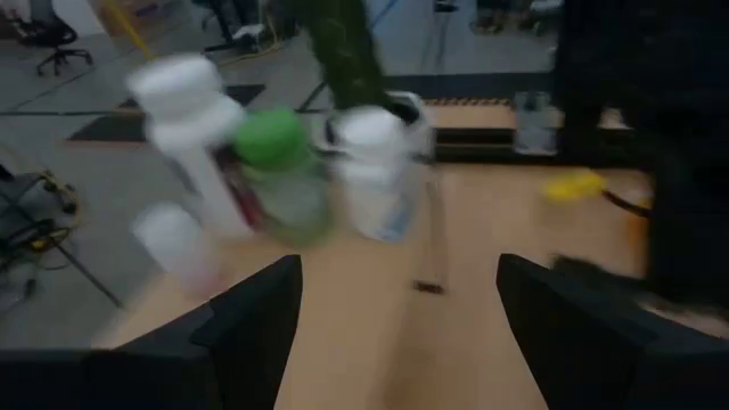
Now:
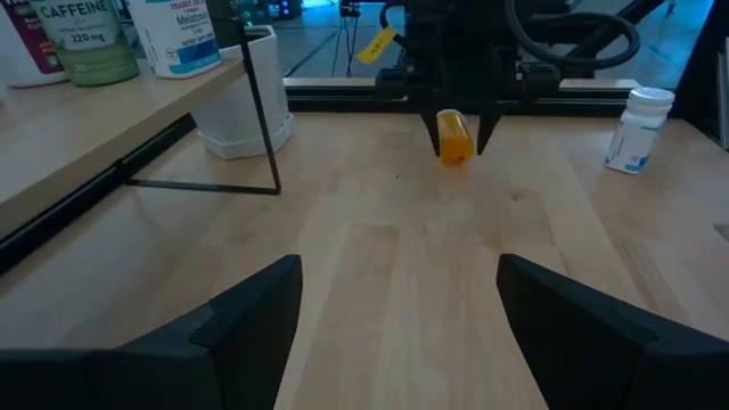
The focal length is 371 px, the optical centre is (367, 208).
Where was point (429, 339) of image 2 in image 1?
out of view
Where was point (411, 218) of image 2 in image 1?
hidden
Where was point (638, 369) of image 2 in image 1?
on the gripper
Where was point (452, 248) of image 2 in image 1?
hidden
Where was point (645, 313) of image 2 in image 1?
on the gripper
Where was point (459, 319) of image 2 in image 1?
out of view
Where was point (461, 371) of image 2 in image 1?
out of view
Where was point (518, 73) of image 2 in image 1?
out of view
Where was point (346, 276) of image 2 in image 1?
out of view
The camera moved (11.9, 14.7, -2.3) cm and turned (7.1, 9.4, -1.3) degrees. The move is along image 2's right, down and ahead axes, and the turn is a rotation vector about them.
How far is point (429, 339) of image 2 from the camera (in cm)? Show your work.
Match in image 1: out of view, so can't triangulate
Depth ~ 25.1 cm
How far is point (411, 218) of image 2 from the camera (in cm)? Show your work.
Match in image 1: hidden, so can't triangulate
Depth ~ 36.3 cm
